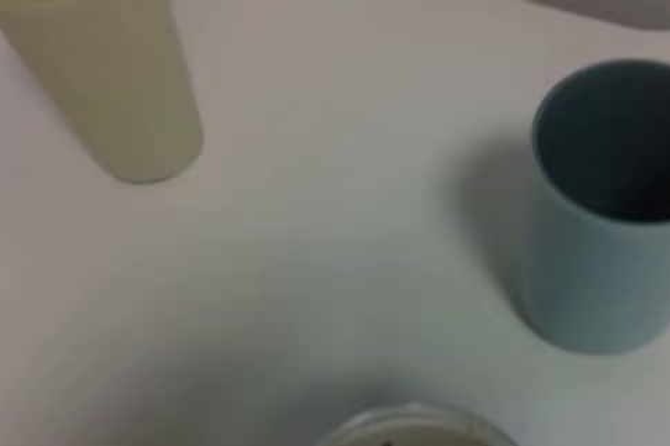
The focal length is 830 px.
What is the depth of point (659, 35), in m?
0.427
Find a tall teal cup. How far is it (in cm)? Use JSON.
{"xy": [598, 191], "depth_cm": 32.2}
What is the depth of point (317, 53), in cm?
44.2
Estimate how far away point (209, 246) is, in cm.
37.9
